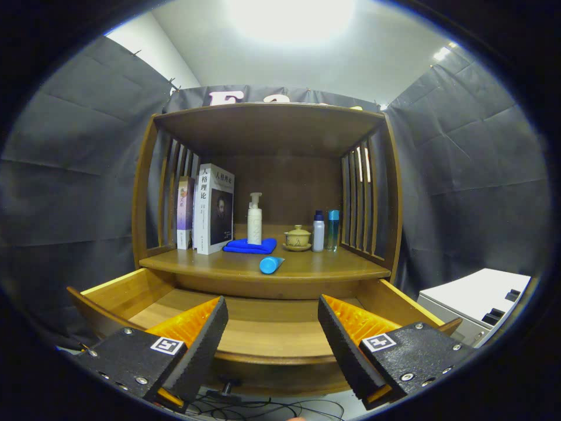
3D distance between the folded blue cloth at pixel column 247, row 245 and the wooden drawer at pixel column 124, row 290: 353 mm
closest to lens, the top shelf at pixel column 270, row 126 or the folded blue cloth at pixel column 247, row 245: The top shelf
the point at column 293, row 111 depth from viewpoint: 373 mm
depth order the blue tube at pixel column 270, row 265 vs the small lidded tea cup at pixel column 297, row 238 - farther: The small lidded tea cup
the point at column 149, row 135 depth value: 332 mm
